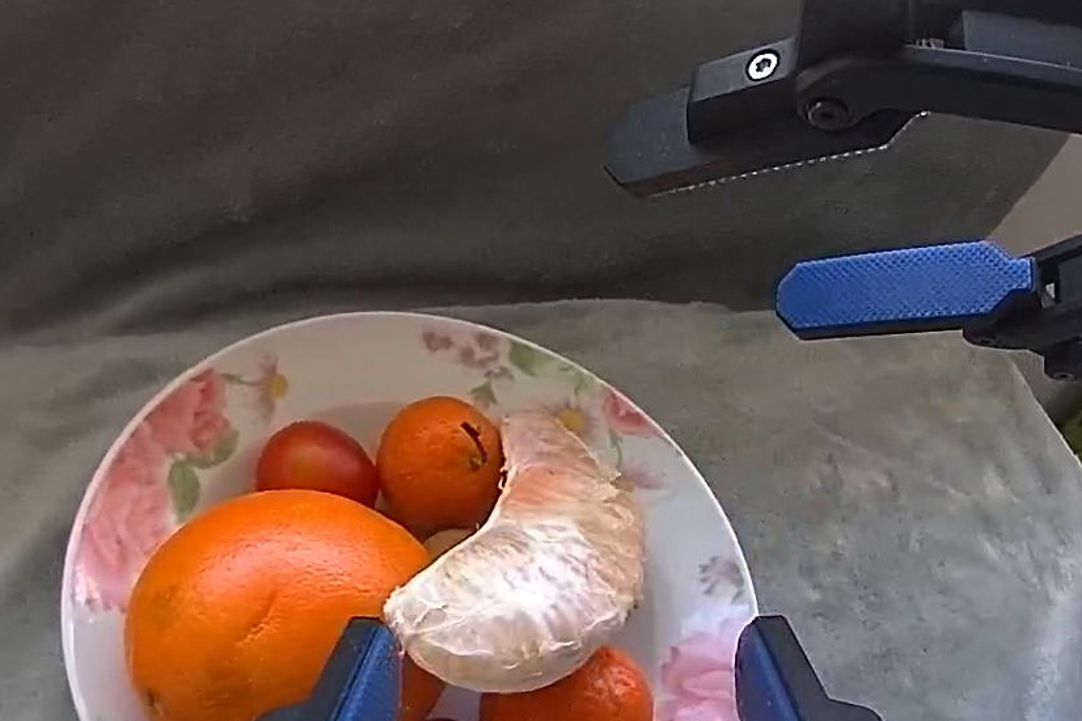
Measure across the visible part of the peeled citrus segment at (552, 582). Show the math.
Real span ≈ 3.6 cm
Edges: (474, 532), (620, 626)
Span in the image = √((620 − 474)² + (626 − 532)²) = 174 px
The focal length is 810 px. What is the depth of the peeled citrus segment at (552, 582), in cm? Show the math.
Depth = focal length × real span ÷ span in the image = 810 × 3.6 ÷ 174 = 16.8 cm
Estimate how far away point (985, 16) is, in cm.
8.6
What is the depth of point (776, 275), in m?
0.37
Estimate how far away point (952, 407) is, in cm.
35.6
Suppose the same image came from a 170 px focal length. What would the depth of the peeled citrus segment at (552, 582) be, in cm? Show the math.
Depth = focal length × real span ÷ span in the image = 170 × 3.6 ÷ 174 = 3.5 cm
